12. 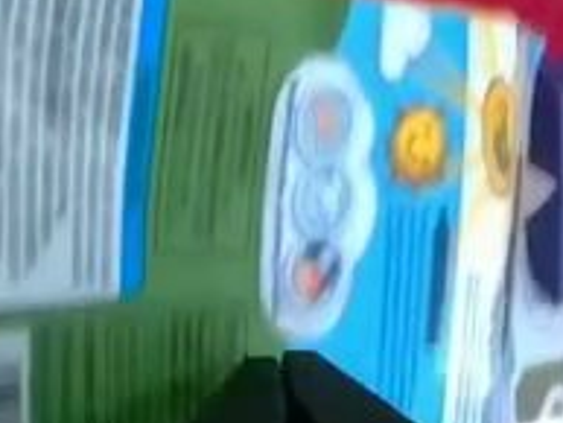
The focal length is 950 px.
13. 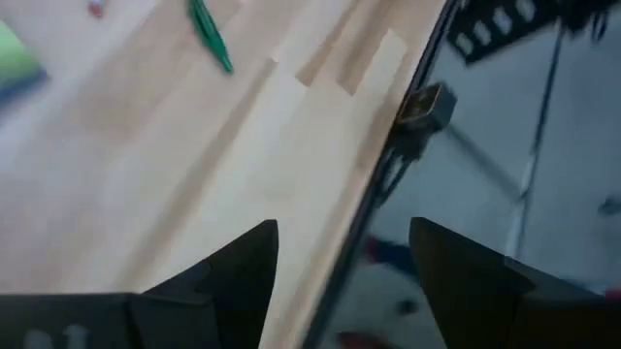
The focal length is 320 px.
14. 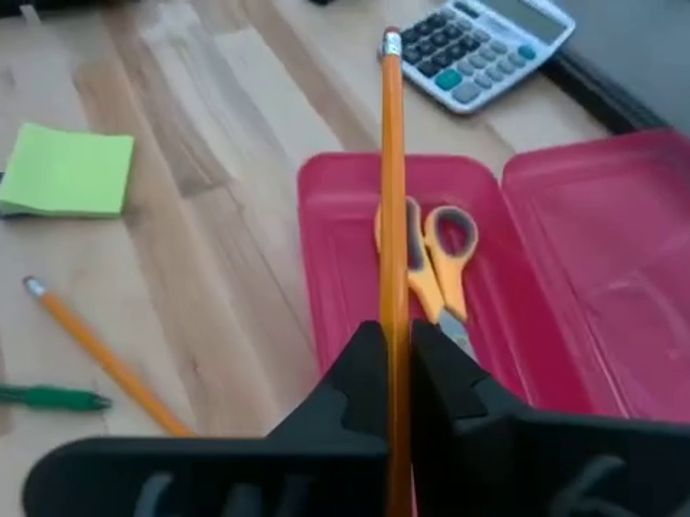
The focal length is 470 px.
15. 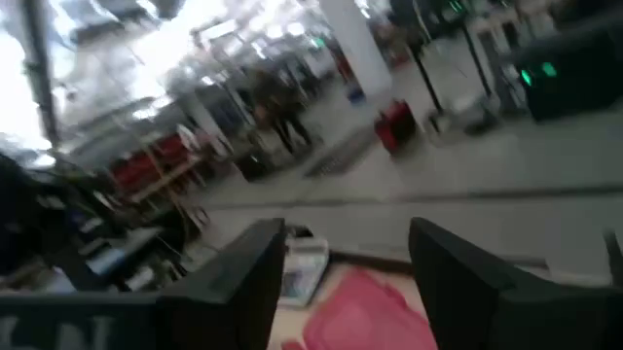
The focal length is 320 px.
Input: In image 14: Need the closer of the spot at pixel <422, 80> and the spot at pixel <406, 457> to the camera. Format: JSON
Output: {"answer": "spot at pixel <406, 457>"}
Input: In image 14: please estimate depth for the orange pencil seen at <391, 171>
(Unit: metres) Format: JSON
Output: {"answer_m": 0.128}
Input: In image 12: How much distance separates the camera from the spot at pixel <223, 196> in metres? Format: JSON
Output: {"answer_m": 0.122}
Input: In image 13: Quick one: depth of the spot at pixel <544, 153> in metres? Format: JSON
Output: {"answer_m": 2.143}
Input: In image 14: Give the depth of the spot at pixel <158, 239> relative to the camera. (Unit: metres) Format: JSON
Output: {"answer_m": 0.316}
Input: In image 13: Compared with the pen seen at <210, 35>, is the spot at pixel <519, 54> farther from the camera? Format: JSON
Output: {"answer": true}
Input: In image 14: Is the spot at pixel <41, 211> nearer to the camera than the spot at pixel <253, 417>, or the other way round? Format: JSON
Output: {"answer": "spot at pixel <253, 417>"}
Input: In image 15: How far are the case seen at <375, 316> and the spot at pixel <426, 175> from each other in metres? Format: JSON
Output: {"answer_m": 2.101}
